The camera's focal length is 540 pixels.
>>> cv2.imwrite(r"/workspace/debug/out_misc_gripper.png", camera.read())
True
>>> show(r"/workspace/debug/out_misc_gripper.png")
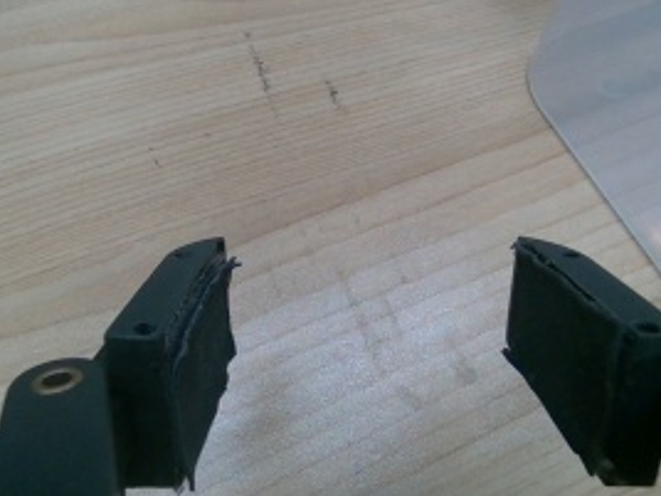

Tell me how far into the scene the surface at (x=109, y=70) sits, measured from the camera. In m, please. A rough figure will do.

0.19 m

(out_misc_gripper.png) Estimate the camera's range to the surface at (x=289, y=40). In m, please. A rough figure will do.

0.20 m

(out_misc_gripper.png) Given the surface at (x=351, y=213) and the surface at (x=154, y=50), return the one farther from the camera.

the surface at (x=154, y=50)

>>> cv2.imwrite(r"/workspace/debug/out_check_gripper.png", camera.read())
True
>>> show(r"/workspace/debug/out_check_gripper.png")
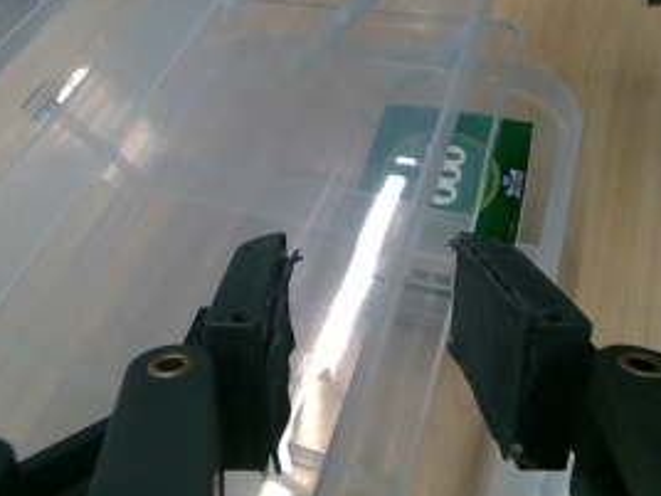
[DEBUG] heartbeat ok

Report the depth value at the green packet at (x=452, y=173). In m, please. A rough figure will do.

0.25 m

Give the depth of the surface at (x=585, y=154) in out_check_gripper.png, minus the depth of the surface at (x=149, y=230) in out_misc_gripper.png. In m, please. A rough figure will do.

0.18 m

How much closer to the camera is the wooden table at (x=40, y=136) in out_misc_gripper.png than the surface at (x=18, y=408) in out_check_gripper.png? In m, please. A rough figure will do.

0.12 m

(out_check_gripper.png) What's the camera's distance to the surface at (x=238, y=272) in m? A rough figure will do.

0.09 m

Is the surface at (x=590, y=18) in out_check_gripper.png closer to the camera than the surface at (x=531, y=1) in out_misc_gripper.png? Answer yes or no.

no

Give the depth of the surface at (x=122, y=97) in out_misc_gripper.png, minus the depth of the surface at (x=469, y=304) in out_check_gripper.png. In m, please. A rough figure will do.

0.09 m

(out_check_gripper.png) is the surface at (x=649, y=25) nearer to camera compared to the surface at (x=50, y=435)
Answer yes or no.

no

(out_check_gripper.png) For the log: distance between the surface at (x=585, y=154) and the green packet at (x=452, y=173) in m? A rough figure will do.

0.14 m

